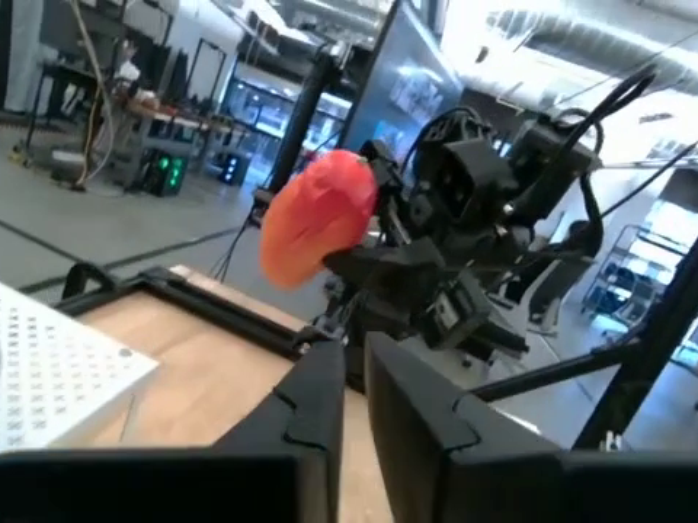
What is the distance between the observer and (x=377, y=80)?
108.1 cm

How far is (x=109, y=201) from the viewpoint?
3990 millimetres

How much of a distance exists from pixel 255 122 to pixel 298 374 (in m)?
5.64

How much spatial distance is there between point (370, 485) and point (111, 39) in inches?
194.41

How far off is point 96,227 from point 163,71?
2.42 metres

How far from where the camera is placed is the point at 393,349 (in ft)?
0.32

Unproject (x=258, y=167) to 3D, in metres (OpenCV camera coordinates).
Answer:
(-1.098, -1.123, 5.580)

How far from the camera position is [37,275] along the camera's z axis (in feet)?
7.64

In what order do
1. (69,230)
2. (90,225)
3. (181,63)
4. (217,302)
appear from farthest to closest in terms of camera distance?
1. (181,63)
2. (90,225)
3. (69,230)
4. (217,302)

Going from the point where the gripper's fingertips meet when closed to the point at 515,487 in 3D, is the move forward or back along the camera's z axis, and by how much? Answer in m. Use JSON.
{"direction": "back", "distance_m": 0.065}

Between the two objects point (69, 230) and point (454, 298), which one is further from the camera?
point (69, 230)

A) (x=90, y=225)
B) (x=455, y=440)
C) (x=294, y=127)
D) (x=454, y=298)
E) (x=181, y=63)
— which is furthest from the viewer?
(x=181, y=63)

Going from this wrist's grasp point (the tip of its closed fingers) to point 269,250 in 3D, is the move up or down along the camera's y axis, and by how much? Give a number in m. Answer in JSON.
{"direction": "up", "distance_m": 0.028}

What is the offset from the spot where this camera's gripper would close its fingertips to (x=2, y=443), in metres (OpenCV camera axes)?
(-0.169, 0.069, 0.102)

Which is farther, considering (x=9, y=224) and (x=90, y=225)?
(x=90, y=225)

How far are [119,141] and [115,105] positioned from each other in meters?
0.35

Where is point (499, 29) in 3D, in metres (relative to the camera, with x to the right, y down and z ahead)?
(1.221, -1.900, 3.973)

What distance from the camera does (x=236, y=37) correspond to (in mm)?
5249

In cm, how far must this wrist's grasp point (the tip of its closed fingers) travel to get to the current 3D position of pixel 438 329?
24.2

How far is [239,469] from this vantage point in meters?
0.04

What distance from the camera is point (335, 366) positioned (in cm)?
8.6

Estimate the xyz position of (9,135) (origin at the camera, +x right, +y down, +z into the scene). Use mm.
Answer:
(-3608, -1341, 4674)

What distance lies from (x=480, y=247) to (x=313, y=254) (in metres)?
0.15

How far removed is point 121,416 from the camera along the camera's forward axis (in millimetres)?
458

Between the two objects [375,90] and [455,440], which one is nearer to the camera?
[455,440]

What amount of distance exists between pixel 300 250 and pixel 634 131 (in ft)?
16.22

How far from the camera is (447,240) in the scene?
0.36 metres
